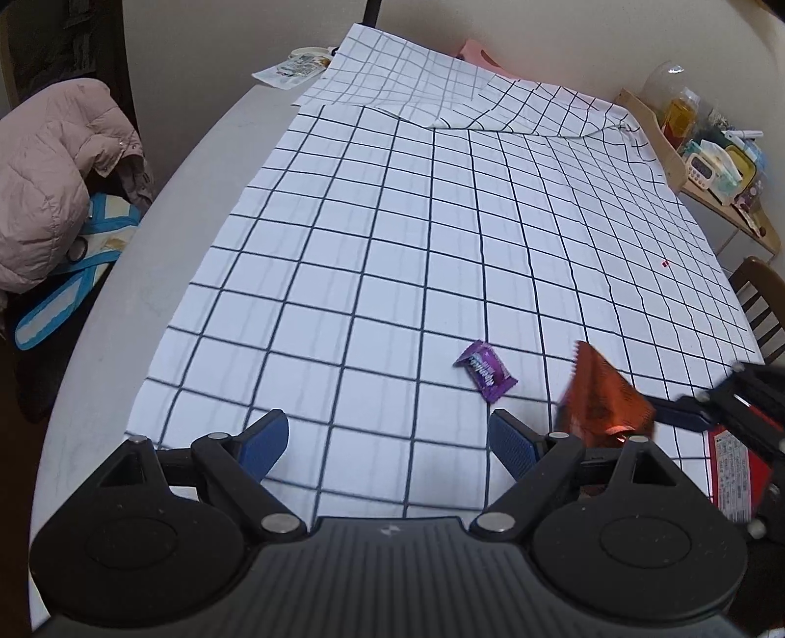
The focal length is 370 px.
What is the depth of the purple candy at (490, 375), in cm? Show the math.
True size ~ 3.9 cm
Edge pixels: (466, 348), (505, 392)
Size in pixels = sqrt((505 - 466)**2 + (392 - 348)**2) = 59 px
Depth = focal length * true size / size in pixels = 370 * 3.9 / 59 = 24.5 cm
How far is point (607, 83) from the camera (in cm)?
64.6
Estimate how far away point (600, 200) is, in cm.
42.3
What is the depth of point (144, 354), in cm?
20.2
